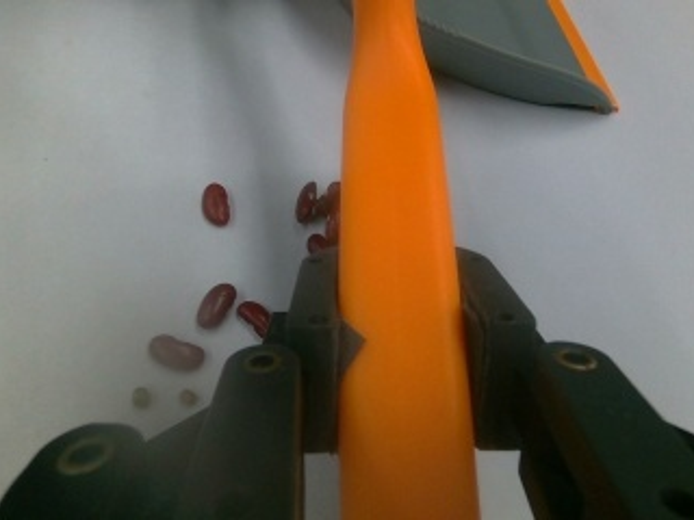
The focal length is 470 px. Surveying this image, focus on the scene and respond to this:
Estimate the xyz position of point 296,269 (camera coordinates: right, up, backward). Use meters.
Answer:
(-0.017, -0.003, -0.155)

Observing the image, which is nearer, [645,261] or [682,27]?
[645,261]

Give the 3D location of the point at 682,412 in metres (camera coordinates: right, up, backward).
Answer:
(0.112, -0.051, -0.156)

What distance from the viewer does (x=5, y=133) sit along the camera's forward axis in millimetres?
160

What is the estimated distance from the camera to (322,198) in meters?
0.169

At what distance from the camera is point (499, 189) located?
0.618 ft

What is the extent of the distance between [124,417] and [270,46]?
158 millimetres

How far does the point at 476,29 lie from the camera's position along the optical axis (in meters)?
0.234

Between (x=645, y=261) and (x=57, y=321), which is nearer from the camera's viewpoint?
(x=57, y=321)

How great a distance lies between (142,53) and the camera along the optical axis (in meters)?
0.188

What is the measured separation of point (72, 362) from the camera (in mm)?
129

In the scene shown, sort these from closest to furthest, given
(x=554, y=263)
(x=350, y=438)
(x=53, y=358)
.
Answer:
(x=350, y=438), (x=53, y=358), (x=554, y=263)

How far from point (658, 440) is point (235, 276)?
0.122 meters

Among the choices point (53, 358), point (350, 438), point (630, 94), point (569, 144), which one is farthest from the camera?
point (630, 94)

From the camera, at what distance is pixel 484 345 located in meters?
0.074

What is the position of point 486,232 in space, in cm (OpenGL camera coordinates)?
(5.3, 1.0, -17.6)

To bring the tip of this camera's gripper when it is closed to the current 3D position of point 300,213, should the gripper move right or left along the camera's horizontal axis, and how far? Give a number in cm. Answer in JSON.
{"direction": "left", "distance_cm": 2.6}

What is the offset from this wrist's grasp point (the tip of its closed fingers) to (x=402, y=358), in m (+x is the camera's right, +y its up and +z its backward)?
(-0.001, -0.009, 0.038)

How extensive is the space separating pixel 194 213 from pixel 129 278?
0.098ft

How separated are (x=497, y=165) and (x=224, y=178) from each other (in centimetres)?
11.0

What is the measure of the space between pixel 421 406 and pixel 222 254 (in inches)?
3.91

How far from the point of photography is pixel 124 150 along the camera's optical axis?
165 mm

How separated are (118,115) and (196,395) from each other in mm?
108

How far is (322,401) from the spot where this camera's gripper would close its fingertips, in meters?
0.042

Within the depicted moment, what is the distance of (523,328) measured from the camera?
0.073 m

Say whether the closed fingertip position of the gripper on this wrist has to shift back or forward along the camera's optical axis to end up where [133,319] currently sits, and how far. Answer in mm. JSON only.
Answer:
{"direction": "forward", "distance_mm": 26}
